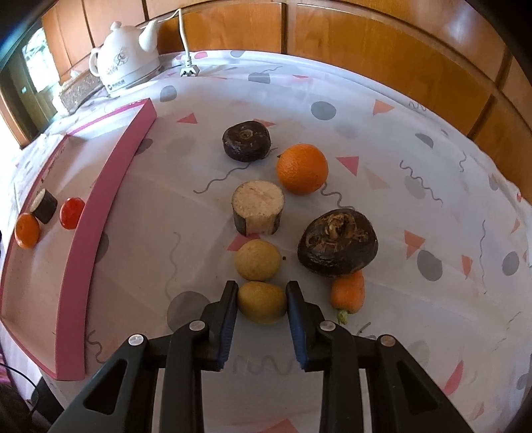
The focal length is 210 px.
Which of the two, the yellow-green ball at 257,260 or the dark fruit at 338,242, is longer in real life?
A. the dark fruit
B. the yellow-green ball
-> A
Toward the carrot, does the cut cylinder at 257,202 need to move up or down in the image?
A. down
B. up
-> A
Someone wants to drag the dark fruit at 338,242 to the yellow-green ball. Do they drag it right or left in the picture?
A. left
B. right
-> A
